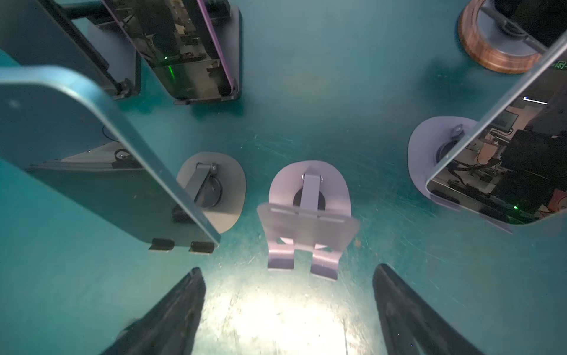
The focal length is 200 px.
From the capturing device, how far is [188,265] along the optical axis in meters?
0.209

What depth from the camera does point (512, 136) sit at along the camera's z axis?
113mm

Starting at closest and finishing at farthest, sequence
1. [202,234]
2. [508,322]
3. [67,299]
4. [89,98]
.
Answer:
1. [89,98]
2. [202,234]
3. [508,322]
4. [67,299]

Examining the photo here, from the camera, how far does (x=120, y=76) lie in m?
0.240

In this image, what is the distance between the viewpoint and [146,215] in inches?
5.02

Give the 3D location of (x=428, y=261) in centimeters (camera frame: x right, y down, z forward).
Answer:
(13.3, 8.5, 18.5)

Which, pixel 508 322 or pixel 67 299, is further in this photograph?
pixel 67 299

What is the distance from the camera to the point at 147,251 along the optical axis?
0.216 m

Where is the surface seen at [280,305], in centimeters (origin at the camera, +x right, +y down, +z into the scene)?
(-0.4, 12.9, 19.3)

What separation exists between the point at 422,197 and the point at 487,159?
7.5cm

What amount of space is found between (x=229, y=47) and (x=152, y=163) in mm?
194

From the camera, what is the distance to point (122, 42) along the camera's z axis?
25.3 cm

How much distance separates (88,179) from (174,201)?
0.128ft

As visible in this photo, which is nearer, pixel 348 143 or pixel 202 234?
pixel 202 234

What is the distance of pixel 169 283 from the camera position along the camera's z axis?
209 millimetres

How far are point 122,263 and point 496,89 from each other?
42.9cm

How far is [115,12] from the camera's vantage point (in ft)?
0.505
